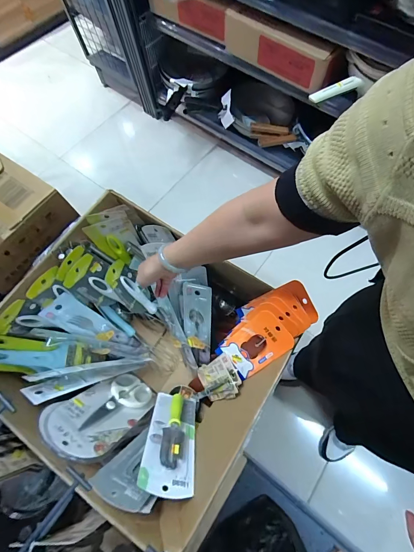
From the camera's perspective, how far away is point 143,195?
5.179ft

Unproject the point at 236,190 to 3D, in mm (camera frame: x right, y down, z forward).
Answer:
(164, -459, 1567)

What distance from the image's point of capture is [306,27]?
838mm

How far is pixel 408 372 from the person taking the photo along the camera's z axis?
0.302 meters

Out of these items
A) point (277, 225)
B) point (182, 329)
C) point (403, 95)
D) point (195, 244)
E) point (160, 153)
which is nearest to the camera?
point (403, 95)

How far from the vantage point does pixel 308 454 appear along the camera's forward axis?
3.919 ft

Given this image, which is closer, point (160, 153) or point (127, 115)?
point (160, 153)

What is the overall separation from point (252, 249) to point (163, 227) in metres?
0.262

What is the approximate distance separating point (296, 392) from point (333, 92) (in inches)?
42.12

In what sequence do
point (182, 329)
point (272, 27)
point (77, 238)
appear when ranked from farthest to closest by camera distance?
point (272, 27), point (182, 329), point (77, 238)

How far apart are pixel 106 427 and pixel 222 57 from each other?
4.278ft

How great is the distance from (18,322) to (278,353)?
1.608ft

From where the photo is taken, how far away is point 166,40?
128.8 centimetres

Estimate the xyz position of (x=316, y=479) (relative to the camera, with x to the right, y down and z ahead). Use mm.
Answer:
(399, 711, 1131)

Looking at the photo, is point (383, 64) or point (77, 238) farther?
point (383, 64)

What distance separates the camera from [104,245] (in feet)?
2.227

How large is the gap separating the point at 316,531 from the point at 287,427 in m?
0.364

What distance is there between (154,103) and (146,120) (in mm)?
160

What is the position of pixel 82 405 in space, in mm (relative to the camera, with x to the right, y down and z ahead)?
(-225, 234, 632)

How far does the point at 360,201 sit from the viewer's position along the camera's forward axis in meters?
0.225

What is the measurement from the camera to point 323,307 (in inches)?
27.78

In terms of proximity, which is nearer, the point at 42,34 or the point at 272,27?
the point at 272,27

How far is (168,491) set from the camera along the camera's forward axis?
51.7cm
